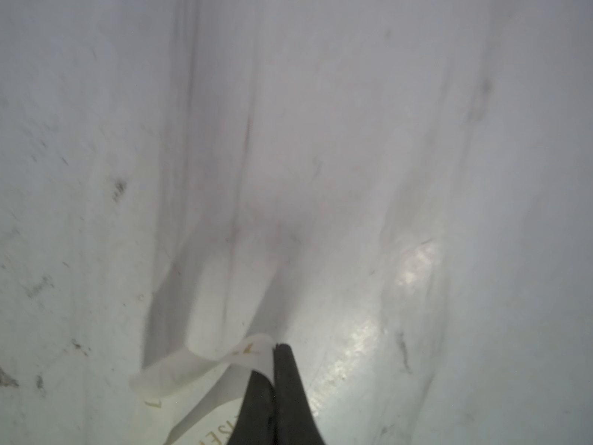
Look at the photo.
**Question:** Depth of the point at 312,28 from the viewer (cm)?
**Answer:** 11.0 centimetres

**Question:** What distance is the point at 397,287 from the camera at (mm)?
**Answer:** 125 millimetres

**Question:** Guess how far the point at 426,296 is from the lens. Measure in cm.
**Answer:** 12.5 centimetres

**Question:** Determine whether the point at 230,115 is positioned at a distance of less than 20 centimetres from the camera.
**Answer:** yes

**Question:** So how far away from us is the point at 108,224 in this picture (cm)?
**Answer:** 13.0 centimetres

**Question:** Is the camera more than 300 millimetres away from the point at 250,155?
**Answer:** no

